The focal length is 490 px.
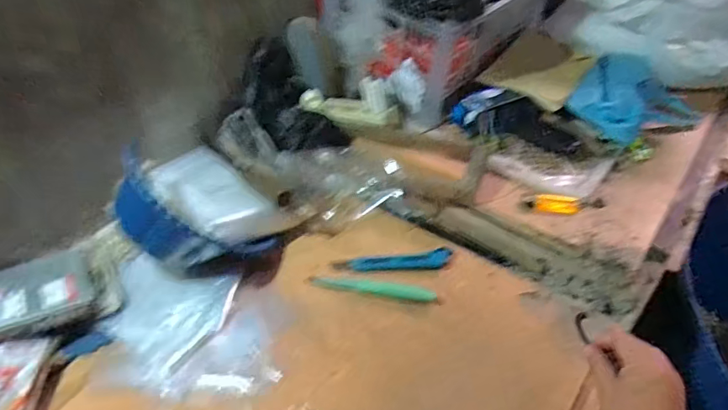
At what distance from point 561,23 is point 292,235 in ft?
2.509

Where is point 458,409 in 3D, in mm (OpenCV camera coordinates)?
(102, 220, 526)

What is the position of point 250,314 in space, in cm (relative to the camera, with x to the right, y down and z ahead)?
(-14.7, 14.3, 63.8)

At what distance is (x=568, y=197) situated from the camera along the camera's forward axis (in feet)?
2.460

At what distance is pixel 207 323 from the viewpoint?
63.1 centimetres

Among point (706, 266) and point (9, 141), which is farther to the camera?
point (706, 266)

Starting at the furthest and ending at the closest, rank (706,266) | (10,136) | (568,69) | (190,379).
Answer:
1. (706,266)
2. (568,69)
3. (10,136)
4. (190,379)

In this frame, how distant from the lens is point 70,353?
0.601 meters

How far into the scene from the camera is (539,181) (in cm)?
76.3

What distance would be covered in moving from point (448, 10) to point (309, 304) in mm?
478

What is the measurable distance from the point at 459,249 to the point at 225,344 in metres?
0.334

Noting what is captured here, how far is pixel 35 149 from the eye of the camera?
26.61 inches

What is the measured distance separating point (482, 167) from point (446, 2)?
258 millimetres

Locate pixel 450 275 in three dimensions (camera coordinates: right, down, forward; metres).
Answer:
(0.115, 0.095, 0.653)

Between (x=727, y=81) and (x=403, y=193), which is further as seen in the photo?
(x=727, y=81)

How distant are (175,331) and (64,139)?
320 mm

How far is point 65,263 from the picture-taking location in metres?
0.697

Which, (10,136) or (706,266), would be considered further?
(706,266)

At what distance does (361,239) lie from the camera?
711mm

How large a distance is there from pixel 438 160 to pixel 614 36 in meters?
0.476

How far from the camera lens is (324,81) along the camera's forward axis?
91.8cm

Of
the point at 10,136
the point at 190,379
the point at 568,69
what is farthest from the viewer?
the point at 568,69

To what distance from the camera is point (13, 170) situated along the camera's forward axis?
0.674m
